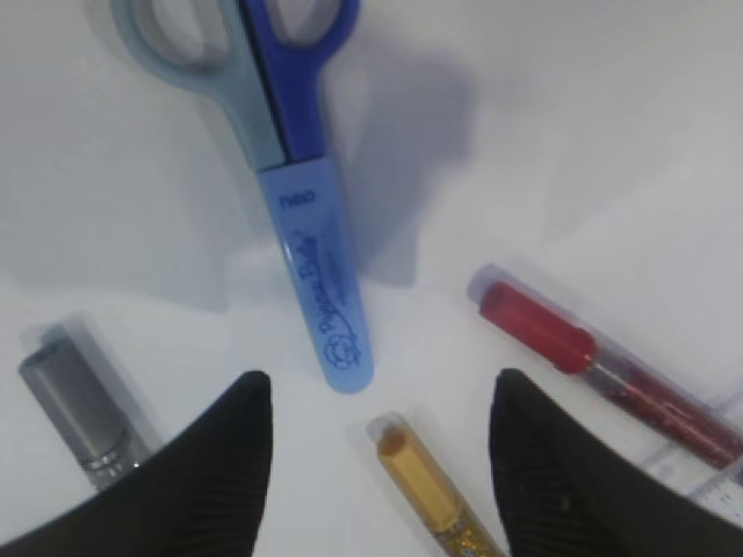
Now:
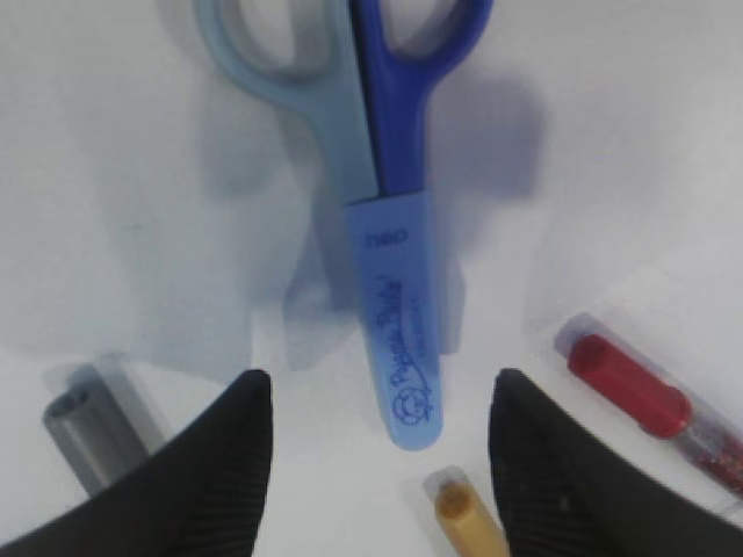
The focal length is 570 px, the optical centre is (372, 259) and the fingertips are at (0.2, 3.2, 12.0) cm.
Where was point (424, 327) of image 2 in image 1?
[342, 278]
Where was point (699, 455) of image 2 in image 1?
[609, 389]
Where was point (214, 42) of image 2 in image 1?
[131, 41]
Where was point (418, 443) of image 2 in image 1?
[352, 387]
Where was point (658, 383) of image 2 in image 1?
[568, 326]
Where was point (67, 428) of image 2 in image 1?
[39, 375]
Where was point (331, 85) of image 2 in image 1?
[235, 73]
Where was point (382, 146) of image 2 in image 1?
[283, 120]
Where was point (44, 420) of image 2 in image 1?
[19, 371]
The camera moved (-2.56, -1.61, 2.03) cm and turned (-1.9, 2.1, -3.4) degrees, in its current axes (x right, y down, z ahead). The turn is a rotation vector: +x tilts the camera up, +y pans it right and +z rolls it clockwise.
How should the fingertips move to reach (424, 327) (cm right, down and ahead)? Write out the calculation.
Match in image 1: (342, 278)
Lens distortion: small
Corrected for the turn = (342, 278) rotated by (1.9, -2.1, 3.4) degrees = (321, 257)
Parallax in x = 321 - 424 = -103 px
Pixels from centre = 321 - 372 = -51 px
Depth = (focal length * move right - pixels from centre * move ahead) / parallax = (570 * (-2.56) - (-51) * 2.03) / (-103) = (-1459.2 - (-103.53)) / (-103) = -1355.67 / (-103) = 13.2 cm
Right of the camera = (x - centre x) * depth / focal length = (424 - 372) * 13.2 / 570 = 1.2 cm
Down from the camera = (y - centre y) * depth / focal length = (327 - 259) * 13.2 / 570 = 1.6 cm
From the fingertips = (right, down, depth) - fingertips = (1.2, 1.6, 13.2) - (0.2, 3.2, 12.0) = (1.0, -1.6, 1.2) cm
Is that point where the fingertips would close? no
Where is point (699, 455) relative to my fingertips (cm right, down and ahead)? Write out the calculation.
Match in image 1: (609, 389)
Lens distortion: small
Corrected for the turn = (609, 389) rotated by (1.9, -2.1, 3.4) degrees = (576, 380)
Parallax in x = 576 - 699 = -123 px
Pixels from centre = 576 - 372 = 204 px
Depth = (focal length * move right - pixels from centre * move ahead) / parallax = (570 * (-2.56) - 204 * 2.03) / (-123) = (-1459.2 - 414.12) / (-123) = -1873.32 / (-123) = 15.2 cm
Right of the camera = (x - centre x) * depth / focal length = (699 - 372) * 15.2 / 570 = 8.7 cm
Down from the camera = (y - centre y) * depth / focal length = (455 - 259) * 15.2 / 570 = 5.2 cm
From the fingertips = (right, down, depth) - fingertips = (8.7, 5.2, 15.2) - (0.2, 3.2, 12.0) = (8.5, 2.0, 3.2) cm
Is that point where the fingertips would close? no
